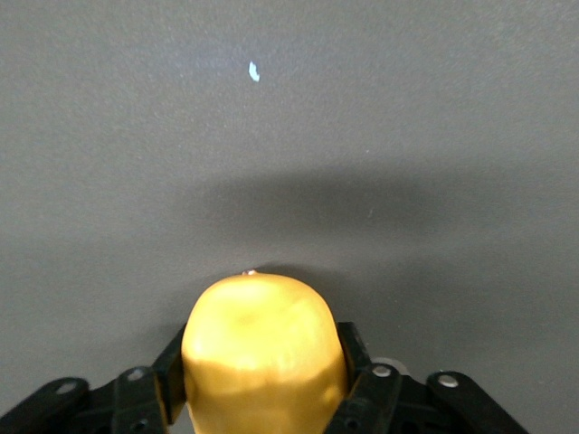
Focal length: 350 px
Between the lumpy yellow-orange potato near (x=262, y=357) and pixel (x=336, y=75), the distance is 4.4 inches.
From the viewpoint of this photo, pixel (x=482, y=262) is 6.4 inches away.
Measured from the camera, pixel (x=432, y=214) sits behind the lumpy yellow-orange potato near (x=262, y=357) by 1.5 inches.
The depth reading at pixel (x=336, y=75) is 5.6 inches.
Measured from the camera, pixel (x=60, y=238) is 6.0 inches away.
